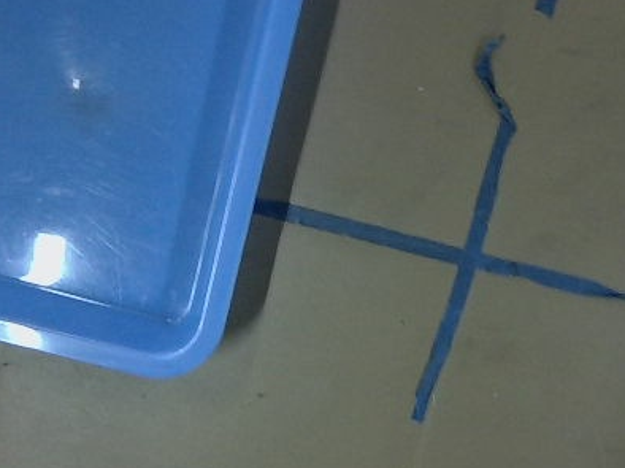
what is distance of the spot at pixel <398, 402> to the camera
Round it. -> 42 cm.
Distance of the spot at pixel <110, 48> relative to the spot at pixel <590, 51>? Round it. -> 25 cm.
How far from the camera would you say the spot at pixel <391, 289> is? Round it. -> 41 cm.
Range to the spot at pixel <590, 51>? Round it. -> 37 cm.
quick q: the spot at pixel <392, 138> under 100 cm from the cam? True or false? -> True.
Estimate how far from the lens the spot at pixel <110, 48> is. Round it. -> 40 cm.
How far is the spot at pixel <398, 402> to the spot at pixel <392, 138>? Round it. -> 15 cm.
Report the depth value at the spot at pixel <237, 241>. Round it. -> 38 cm.
